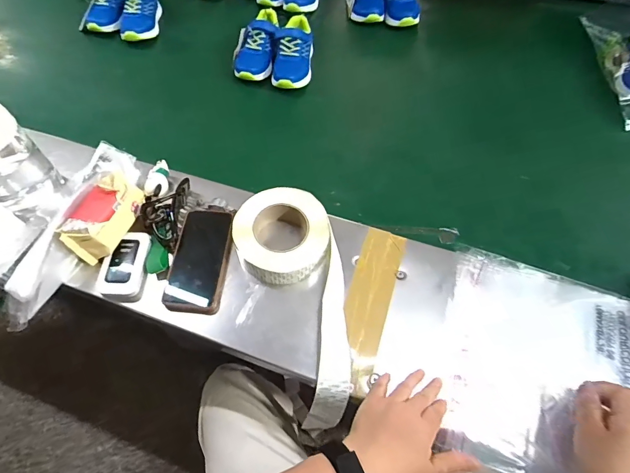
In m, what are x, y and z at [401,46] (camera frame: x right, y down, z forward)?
(0.190, -0.428, 0.878)

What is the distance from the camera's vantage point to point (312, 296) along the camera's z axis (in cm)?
53.4

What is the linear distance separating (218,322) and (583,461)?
423 millimetres

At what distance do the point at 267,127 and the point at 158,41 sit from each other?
358mm

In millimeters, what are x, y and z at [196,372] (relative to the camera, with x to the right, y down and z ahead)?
(-379, 429, 1177)

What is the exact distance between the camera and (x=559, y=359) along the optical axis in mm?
528

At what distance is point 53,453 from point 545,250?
1.30 metres

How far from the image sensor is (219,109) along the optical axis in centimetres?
83.8

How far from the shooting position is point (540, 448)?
0.44m

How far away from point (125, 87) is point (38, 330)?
34.68 inches

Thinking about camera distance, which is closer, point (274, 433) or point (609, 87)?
point (274, 433)

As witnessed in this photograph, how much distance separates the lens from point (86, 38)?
2.853 ft

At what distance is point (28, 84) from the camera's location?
2.605ft

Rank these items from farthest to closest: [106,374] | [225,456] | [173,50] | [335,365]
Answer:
[106,374] > [173,50] > [225,456] > [335,365]

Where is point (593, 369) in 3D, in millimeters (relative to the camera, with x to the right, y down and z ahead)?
(353, 170, 519)

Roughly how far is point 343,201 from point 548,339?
34.6 cm

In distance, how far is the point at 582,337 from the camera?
1.738 ft

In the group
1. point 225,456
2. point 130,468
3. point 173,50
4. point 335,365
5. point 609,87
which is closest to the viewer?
point 335,365

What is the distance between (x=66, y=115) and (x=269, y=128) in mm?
446

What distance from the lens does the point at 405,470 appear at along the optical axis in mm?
371

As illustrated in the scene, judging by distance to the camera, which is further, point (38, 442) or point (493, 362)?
point (38, 442)

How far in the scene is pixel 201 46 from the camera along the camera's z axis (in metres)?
0.88

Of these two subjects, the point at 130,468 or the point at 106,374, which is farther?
the point at 106,374
